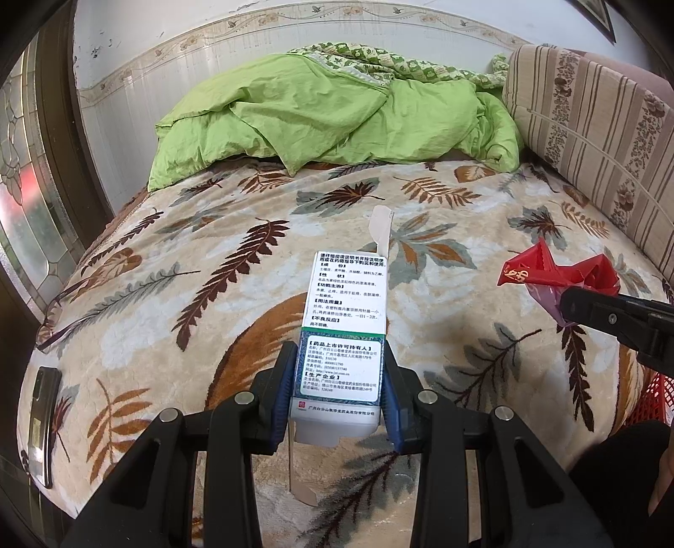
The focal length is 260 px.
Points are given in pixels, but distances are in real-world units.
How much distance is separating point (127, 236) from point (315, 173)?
0.44 m

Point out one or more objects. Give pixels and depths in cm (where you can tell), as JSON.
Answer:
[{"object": "striped cushion", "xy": [589, 127]}, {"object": "green quilt", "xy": [337, 114], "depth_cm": 51.2}, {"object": "leaf-patterned bed blanket", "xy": [210, 270], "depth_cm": 29.3}, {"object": "dark phone", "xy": [41, 413]}]

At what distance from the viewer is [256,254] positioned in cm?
31.4

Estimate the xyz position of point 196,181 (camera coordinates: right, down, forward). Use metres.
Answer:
(-0.359, -0.255, 0.559)

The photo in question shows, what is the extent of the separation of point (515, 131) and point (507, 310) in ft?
2.08

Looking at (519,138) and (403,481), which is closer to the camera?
(403,481)

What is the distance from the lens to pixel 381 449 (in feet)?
0.45

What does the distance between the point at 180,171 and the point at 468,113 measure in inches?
31.33

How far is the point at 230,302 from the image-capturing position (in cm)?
24.9

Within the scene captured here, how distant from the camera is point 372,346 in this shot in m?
0.10

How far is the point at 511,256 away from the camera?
0.28m

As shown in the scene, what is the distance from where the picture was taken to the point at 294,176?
0.52m

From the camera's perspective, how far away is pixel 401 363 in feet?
0.61

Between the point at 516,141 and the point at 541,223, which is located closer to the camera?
the point at 541,223

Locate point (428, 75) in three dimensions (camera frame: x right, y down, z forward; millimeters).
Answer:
(291, -652, 589)

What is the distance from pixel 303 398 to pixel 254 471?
9.6 cm

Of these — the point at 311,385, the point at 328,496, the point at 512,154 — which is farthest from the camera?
the point at 512,154

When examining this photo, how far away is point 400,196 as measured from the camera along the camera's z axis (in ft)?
1.38
